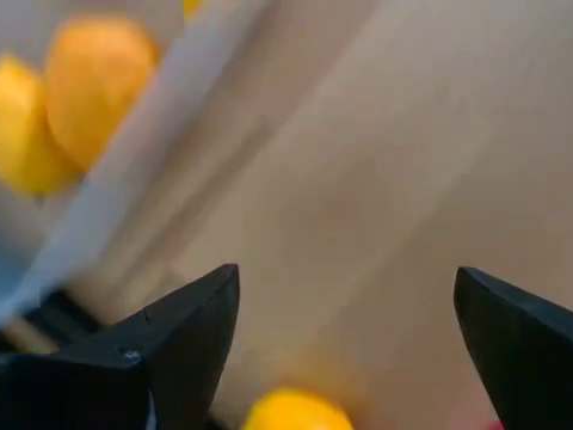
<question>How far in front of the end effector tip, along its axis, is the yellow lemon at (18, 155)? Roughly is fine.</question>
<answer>Around 9 centimeters forward.</answer>
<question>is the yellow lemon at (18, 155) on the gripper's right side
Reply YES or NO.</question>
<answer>NO</answer>
